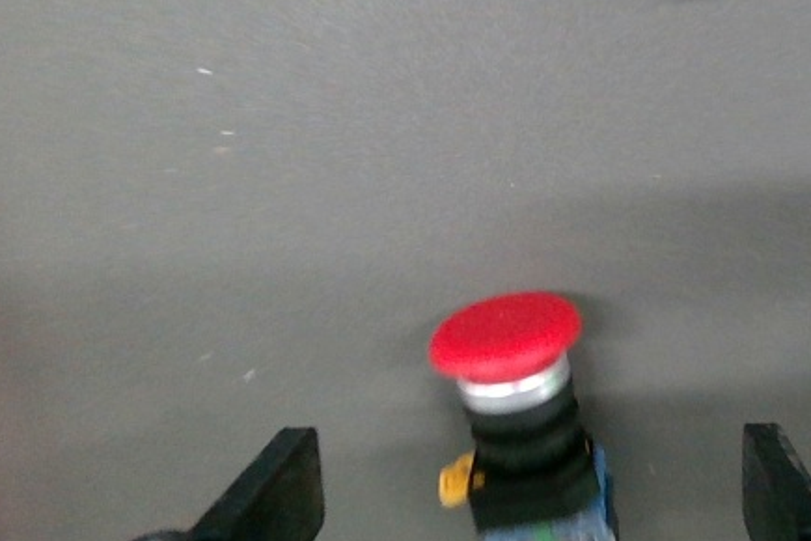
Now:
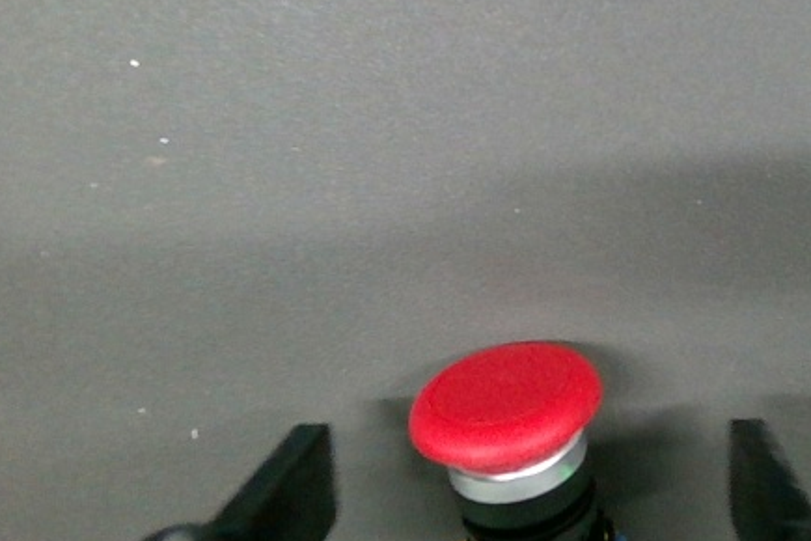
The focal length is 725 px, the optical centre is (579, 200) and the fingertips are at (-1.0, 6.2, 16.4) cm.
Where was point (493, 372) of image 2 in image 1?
[494, 311]
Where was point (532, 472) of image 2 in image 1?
[526, 387]
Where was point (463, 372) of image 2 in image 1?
[469, 312]
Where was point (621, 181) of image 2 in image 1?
[595, 161]
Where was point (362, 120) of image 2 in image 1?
[388, 114]
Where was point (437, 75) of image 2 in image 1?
[447, 77]
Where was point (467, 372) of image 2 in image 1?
[473, 312]
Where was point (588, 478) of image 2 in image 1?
[571, 394]
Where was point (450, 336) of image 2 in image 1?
[458, 291]
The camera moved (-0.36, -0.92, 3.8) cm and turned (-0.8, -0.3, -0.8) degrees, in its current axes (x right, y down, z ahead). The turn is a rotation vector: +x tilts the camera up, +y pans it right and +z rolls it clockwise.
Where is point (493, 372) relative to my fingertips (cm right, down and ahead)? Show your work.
In image 1: (494, 311)
Lens distortion: small
Corrected for the turn = (494, 311) rotated by (0.8, 0.3, 0.8) degrees = (497, 299)
Parallax in y = 299 − 372 = -73 px
Pixels from centre = 299 − 200 = 99 px
Depth = (focal length × move down − pixels from centre × move ahead) ÷ parallax = (725 × (-0.92) − 99 × 3.8) ÷ (-73) = (-667 − 376.2) ÷ (-73) = -1043.2 ÷ (-73) = 14.3 cm
Right of the camera = (x − centre x) × depth ÷ focal length = (493 − 579) × 14.3 ÷ 725 = -1.7 cm
Down from the camera = (y − centre y) × depth ÷ focal length = (372 − 200) × 14.3 ÷ 725 = 3.4 cm
Offset = (right, down, depth) − fingertips = (-1.7, 3.4, 14.3) − (-1.0, 6.2, 16.4) = (-0.7, -2.8, -2.1) cm
Would closing now pinch that exact spot? no
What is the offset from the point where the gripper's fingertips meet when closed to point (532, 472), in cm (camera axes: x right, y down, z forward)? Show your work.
In image 1: (526, 387)
Lens distortion: small
Corrected for the turn = (526, 387) rotated by (0.8, 0.3, 0.8) degrees = (527, 375)
Parallax in y = 375 − 472 = -97 px
Pixels from centre = 375 − 200 = 175 px
Depth = (focal length × move down − pixels from centre × move ahead) ÷ parallax = (725 × (-0.92) − 175 × 3.8) ÷ (-97) = (-667 − 665) ÷ (-97) = -1332 ÷ (-97) = 13.7 cm
Right of the camera = (x − centre x) × depth ÷ focal length = (532 − 579) × 13.7 ÷ 725 = -0.9 cm
Down from the camera = (y − centre y) × depth ÷ focal length = (472 − 200) × 13.7 ÷ 725 = 5.1 cm
Offset = (right, down, depth) − fingertips = (-0.9, 5.1, 13.7) − (-1.0, 6.2, 16.4) = (0.1, -1.1, -2.7) cm
Would closing now pinch that exact spot? maybe
